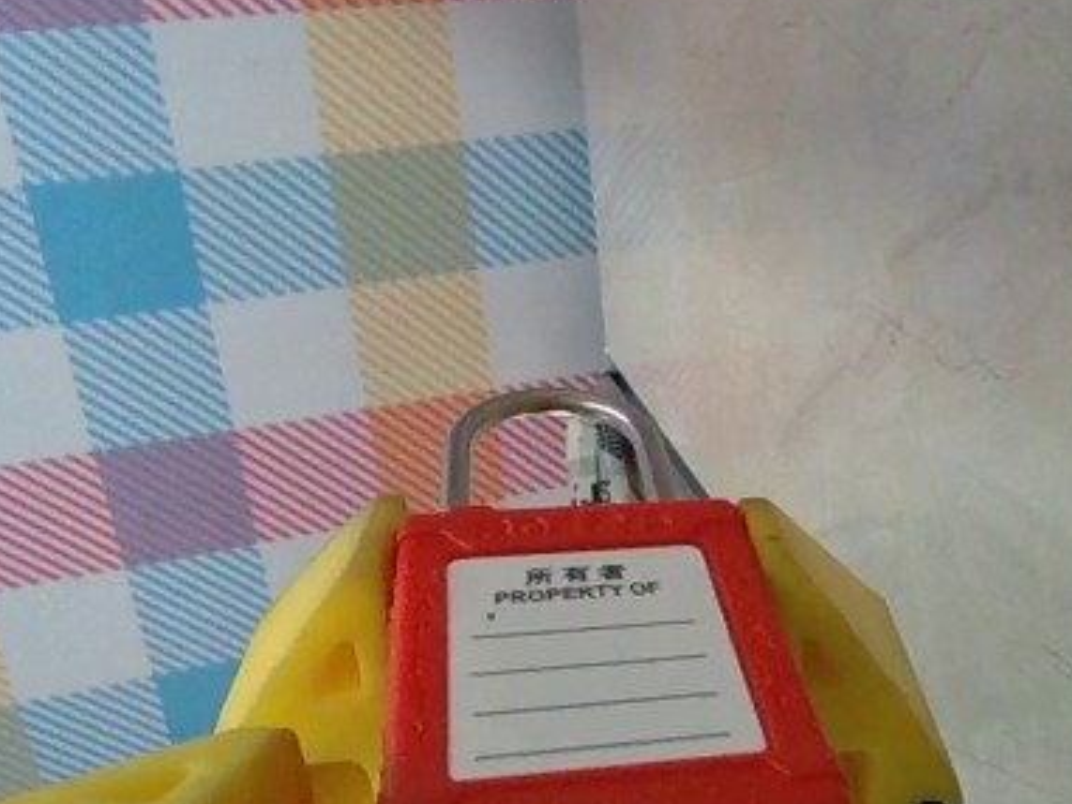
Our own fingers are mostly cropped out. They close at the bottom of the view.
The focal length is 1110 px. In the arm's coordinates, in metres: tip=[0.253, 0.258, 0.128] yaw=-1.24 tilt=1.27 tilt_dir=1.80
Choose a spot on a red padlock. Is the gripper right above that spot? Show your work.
Red padlock: at (600, 726)
Spot straight below the gripper: (707, 783)
Error right in the picture ≈ -0.005 m
Error up in the picture ≈ 0.005 m
Picture right, in the arm's axes = (cos(yaw), sin(yaw)) = (cos(-1.24), sin(-1.24)) = (0.325, -0.946)
Picture up, in the arm's axes = (-sin(yaw), cos(yaw)) = (0.946, 0.325)
Move = error right × picture right + error up × picture up = -0.005 × (0.325, -0.946) + 0.005 × (0.946, 0.325) = (0.003, 0.006) m
Goal = tip + move = (0.253, 0.258) + (0.003, 0.006) = (0.256, 0.264) m
Distance to move = √(0.003² + 0.006²) = 0.007 m
Lined up (within 0.02 m)? 0.007 < 0.02, so yes
